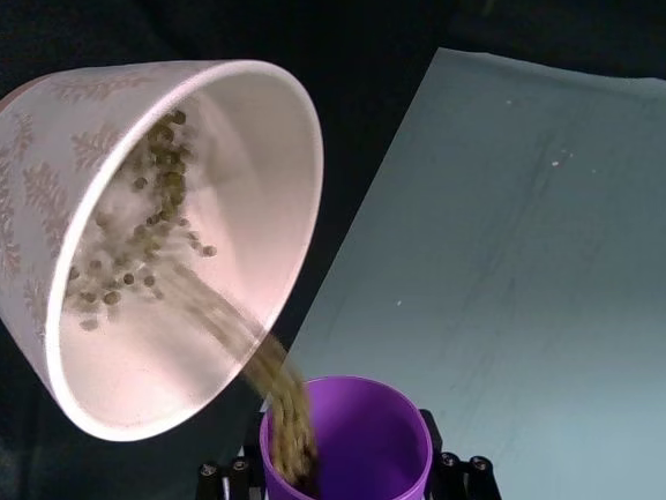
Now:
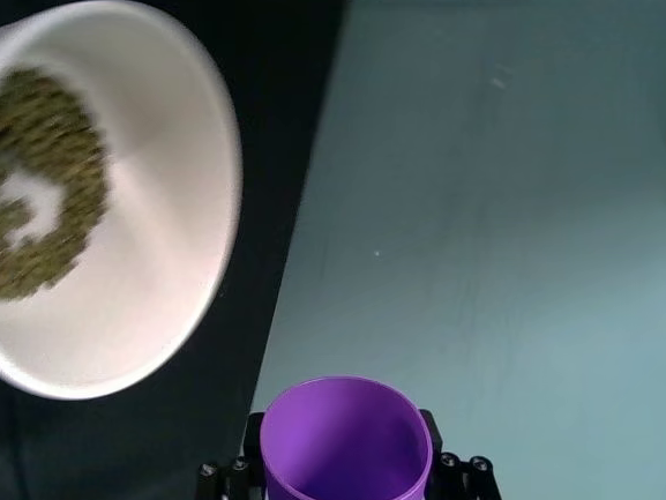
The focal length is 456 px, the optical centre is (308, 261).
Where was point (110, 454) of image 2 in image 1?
[110, 468]
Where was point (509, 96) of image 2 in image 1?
[567, 180]
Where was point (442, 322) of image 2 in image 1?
[453, 390]
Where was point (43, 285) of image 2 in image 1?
[98, 301]
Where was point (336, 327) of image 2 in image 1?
[345, 370]
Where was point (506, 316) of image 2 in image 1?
[519, 400]
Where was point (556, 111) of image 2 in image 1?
[612, 205]
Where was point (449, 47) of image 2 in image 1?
[516, 120]
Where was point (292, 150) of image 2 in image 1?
[349, 195]
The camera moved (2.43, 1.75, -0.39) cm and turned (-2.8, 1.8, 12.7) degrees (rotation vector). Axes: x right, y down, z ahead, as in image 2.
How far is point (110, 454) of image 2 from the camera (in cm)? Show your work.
Same point in image 1: (110, 468)
Lens distortion: small
Without the rotation = (110, 468) rotated by (2.8, -1.8, -12.7) degrees = (145, 483)
Parallax in x = 145 - 110 = 35 px
Pixels from centre = 145 - 308 = -163 px
Depth = (focal length · move right - pixels from centre · move ahead) / parallax = (456 · 2.43 - (-163) · (-0.39)) / 35 = (1108.08 - 63.57) / 35 = 1044.51 / 35 = 29.8 cm
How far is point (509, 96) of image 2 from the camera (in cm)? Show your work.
Same point in image 1: (567, 180)
Lens distortion: small
Without the rotation = (567, 180) rotated by (2.8, -1.8, -12.7) degrees = (525, 105)
Parallax in x = 525 - 509 = 16 px
Pixels from centre = 525 - 308 = 217 px
Depth = (focal length · move right - pixels from centre · move ahead) / parallax = (456 · 2.43 - 217 · (-0.39)) / 16 = (1108.08 - (-84.63)) / 16 = 1192.71 / 16 = 74.5 cm
